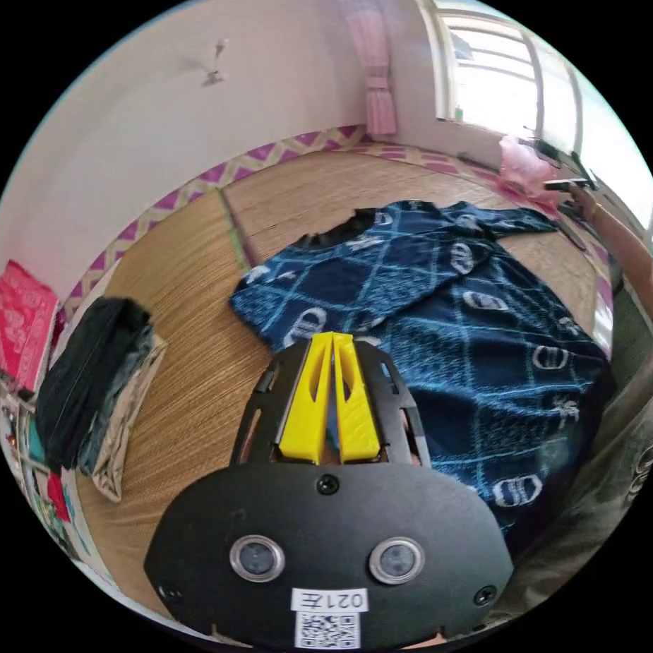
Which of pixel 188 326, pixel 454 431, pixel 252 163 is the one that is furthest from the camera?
pixel 252 163

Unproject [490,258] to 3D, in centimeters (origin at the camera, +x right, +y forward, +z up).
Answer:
(40.2, 37.5, 17.1)

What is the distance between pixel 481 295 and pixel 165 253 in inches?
47.55

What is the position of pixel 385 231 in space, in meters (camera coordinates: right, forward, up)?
(0.153, 0.476, 0.249)

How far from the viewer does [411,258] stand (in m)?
0.41

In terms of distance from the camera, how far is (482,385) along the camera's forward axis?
24.9 centimetres

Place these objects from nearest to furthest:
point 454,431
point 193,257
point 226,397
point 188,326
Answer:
point 454,431 < point 226,397 < point 188,326 < point 193,257

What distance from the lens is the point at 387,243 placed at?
0.45 m

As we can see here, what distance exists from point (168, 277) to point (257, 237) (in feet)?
1.24

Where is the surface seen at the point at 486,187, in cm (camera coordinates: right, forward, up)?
(76.2, 62.9, 68.3)

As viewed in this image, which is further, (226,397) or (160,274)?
(160,274)

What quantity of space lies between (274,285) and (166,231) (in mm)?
1238

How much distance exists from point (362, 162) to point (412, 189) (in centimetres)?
55.6

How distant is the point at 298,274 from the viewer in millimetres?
436

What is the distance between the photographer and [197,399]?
0.31 metres

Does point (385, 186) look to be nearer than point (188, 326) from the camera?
No

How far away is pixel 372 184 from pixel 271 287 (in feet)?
2.20

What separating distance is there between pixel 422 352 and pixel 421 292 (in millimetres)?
125

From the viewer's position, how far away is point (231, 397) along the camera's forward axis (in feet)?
0.99

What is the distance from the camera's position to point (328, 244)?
1.596 ft

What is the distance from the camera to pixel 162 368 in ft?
1.21

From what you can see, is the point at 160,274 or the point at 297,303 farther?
the point at 160,274

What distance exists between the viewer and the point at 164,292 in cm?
54.2
